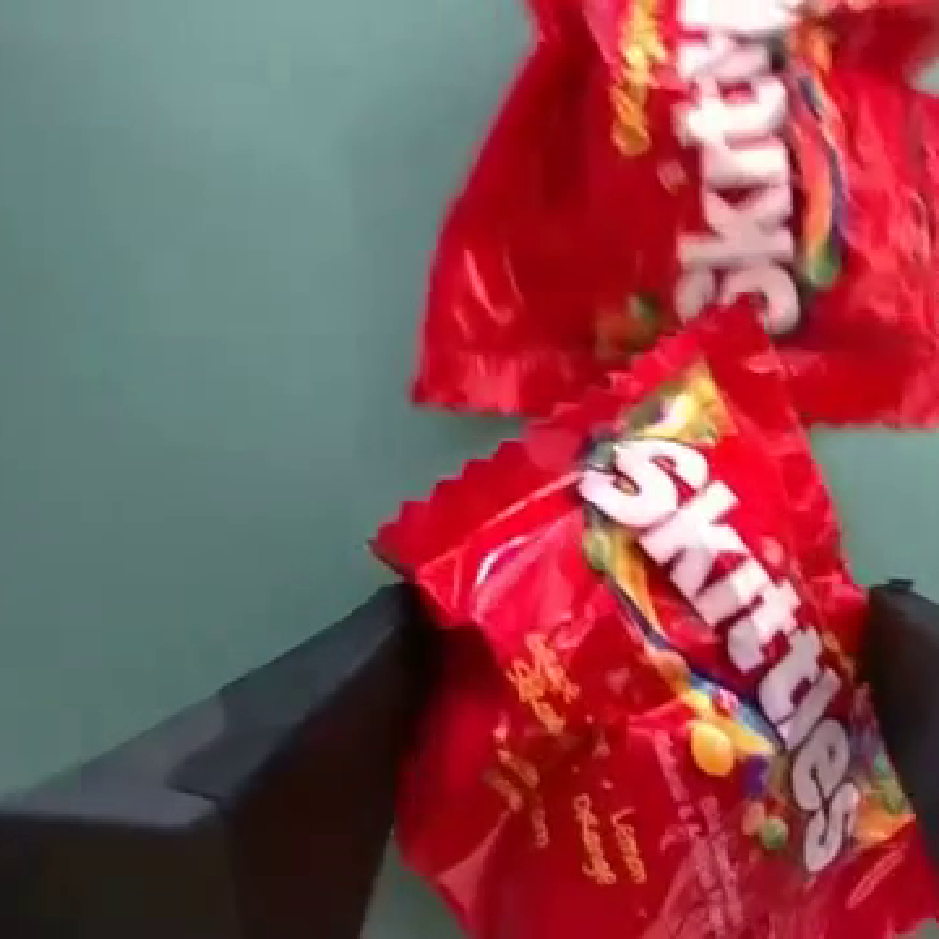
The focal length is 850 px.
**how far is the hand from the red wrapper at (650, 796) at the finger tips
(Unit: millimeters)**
Around 26 mm to the red wrapper at (650, 796).

